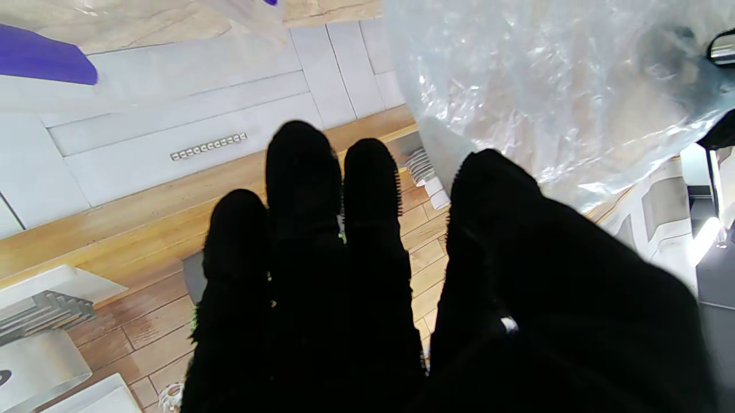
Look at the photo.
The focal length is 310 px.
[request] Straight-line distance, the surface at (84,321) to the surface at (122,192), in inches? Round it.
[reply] roughly 5 inches
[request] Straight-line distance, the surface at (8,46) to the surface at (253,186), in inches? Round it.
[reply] roughly 9 inches
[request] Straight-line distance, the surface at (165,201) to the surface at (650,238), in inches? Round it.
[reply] roughly 42 inches
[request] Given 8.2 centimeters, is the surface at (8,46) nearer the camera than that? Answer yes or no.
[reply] no
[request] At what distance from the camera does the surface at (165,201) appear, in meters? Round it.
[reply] roughly 0.33 meters
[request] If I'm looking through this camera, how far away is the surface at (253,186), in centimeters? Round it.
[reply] roughly 37 centimeters
